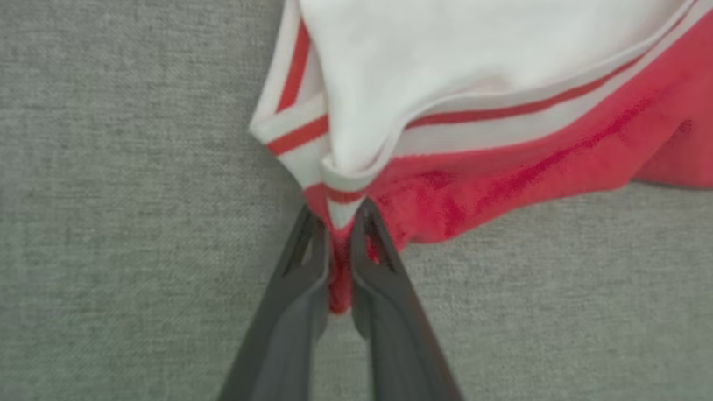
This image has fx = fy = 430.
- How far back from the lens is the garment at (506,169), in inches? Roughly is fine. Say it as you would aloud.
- five inches
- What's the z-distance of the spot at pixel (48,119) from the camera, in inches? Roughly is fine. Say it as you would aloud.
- four inches
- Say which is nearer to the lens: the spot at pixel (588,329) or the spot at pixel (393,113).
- the spot at pixel (393,113)
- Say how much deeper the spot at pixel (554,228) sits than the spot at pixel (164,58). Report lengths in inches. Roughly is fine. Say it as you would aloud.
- one inch
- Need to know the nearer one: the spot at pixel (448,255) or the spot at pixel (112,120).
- the spot at pixel (112,120)
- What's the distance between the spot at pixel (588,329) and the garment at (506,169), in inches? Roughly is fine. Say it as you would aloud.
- two inches
